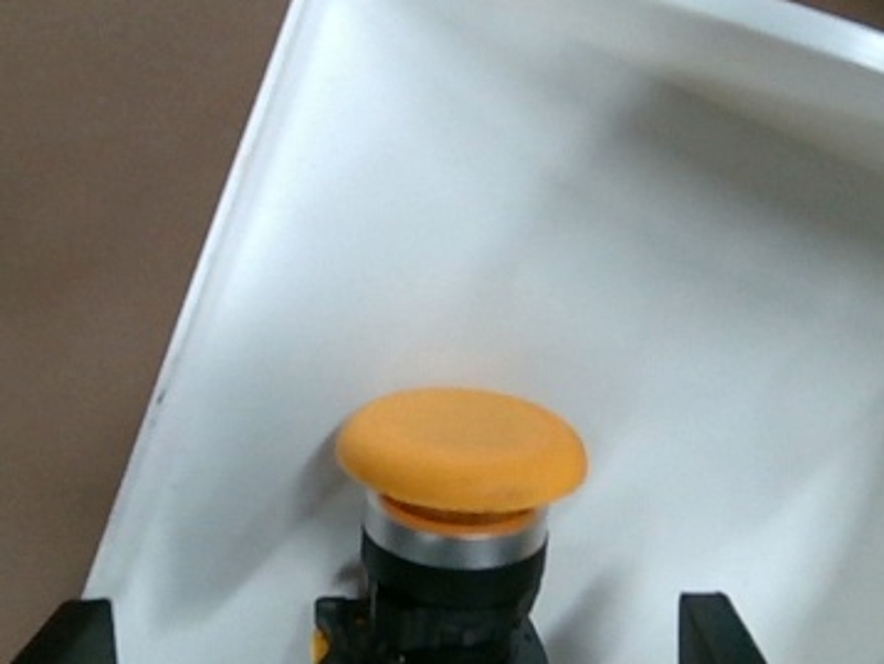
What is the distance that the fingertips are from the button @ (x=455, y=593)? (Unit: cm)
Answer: 2.0
